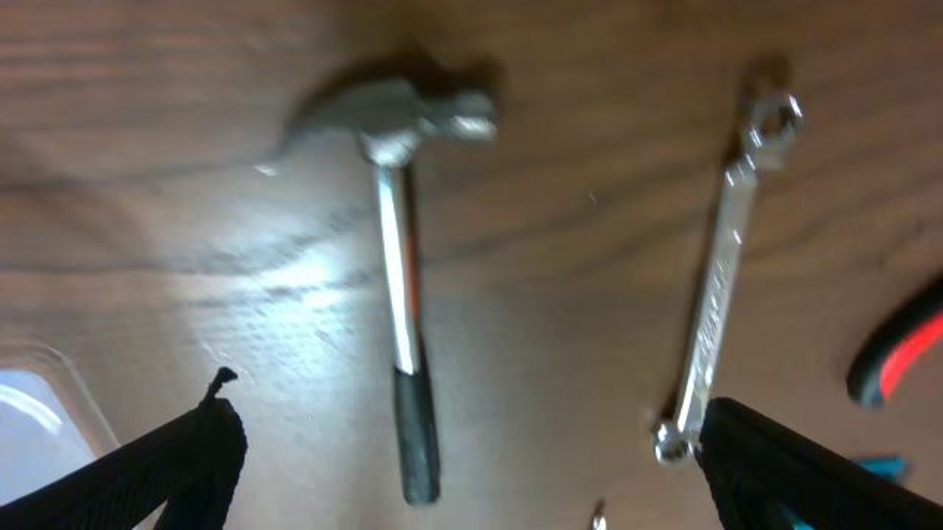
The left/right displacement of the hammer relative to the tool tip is 1.0 in to the left.
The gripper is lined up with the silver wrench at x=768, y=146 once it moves 3.8 in to the right and 1.7 in up.
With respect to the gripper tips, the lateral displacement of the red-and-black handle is 7.0 in to the right.
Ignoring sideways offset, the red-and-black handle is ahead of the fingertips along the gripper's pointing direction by 3.6 in.
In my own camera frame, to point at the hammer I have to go up.
